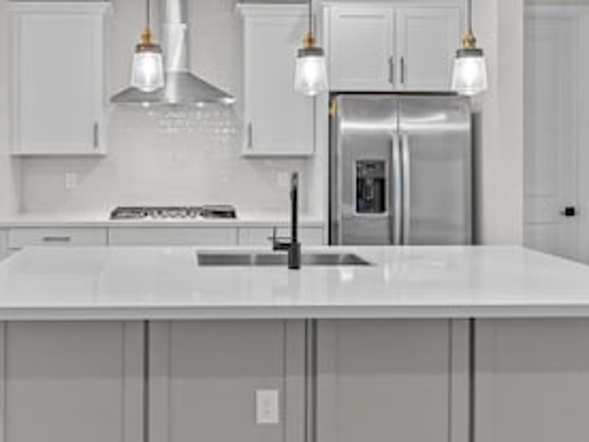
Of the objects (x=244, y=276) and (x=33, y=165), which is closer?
(x=244, y=276)

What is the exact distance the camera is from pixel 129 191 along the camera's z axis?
5391mm

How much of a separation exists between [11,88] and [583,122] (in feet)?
12.6

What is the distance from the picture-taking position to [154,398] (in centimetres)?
252

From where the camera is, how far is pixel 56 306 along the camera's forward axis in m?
2.11

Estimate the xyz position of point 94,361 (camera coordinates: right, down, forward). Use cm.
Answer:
(-64, 45, 249)

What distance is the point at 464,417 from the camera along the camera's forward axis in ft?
8.85

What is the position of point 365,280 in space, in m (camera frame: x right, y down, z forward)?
(0.23, 0.19, 2.67)

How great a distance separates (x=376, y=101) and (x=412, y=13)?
651mm

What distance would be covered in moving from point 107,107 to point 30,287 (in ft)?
10.2

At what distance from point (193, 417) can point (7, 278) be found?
0.76m

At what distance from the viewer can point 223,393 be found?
2.57 m

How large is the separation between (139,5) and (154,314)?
3650mm

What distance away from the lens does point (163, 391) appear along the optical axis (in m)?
2.53

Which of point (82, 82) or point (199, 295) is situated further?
point (82, 82)

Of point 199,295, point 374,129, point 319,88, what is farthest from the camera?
point 374,129

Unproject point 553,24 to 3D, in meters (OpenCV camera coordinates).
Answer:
(1.74, -1.34, 5.47)

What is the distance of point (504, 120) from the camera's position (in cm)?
472

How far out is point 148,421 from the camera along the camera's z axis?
2530mm

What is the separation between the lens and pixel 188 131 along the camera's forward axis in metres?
5.43

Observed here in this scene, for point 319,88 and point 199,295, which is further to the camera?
point 319,88

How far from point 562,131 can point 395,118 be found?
142cm

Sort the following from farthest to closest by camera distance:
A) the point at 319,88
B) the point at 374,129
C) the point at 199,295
1. the point at 374,129
2. the point at 319,88
3. the point at 199,295
